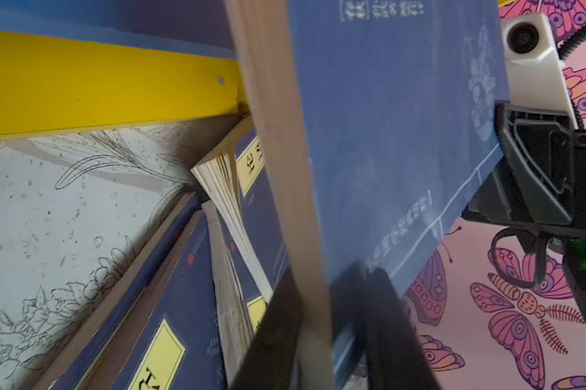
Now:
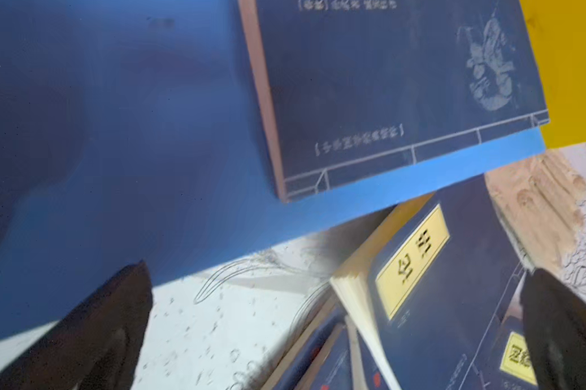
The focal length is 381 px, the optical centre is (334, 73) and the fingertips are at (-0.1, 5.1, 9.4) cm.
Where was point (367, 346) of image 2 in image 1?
[224, 221]
